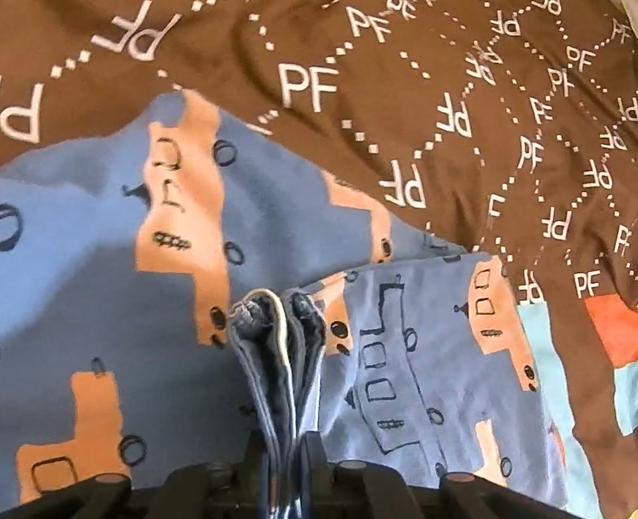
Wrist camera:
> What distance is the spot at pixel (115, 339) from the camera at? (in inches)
It's 5.9 inches away.
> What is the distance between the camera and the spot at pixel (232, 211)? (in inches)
It's about 7.5 inches away.
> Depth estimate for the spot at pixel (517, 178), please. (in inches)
Looks like 13.8 inches.
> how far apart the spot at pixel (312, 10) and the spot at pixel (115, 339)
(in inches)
About 8.5 inches.
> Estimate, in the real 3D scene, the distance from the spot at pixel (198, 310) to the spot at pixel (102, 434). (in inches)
Roughly 2.3 inches in a straight line.
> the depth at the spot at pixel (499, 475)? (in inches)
The spot at pixel (499, 475) sits about 9.1 inches away.
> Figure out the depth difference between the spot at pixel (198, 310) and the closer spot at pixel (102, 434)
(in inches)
1.5 inches farther.
